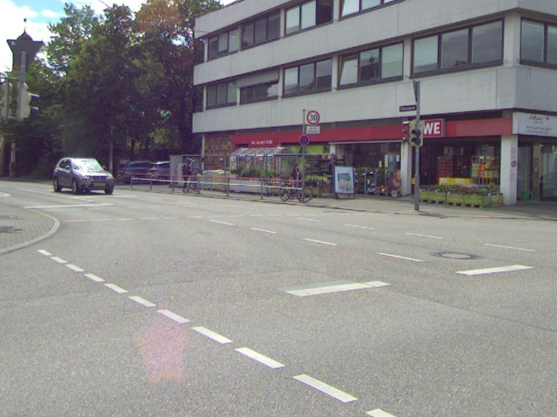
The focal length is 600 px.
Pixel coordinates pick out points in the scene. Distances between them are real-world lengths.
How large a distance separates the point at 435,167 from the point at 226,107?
1682cm

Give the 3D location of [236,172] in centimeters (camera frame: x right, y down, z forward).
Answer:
(-228, -186, 3185)

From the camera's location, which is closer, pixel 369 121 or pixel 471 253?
pixel 471 253

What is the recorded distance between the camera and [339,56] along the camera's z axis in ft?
109

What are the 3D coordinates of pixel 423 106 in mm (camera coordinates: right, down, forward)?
(6235, -4312, 27352)

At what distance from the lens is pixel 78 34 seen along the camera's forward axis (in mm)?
50496

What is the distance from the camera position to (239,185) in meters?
31.9

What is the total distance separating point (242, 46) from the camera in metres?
39.9

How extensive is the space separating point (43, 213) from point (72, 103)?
33784mm

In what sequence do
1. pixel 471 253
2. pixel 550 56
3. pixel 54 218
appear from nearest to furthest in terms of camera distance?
pixel 471 253 → pixel 54 218 → pixel 550 56

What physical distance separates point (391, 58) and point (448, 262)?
874 inches

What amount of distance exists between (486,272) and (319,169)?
2123 cm

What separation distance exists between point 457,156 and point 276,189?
1092 centimetres

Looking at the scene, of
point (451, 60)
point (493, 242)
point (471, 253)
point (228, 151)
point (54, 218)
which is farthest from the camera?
point (228, 151)

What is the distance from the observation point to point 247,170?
31.2 meters

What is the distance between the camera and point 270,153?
33.7m

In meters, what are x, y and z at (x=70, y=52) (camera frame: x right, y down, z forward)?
(-19.05, -13.84, 52.39)

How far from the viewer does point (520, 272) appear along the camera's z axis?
8.51 meters

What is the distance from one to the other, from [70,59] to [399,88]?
34.9 m

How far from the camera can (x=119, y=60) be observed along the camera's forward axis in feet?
149

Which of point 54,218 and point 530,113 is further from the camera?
point 530,113

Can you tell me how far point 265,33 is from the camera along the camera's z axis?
128 feet

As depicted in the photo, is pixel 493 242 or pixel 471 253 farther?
pixel 493 242
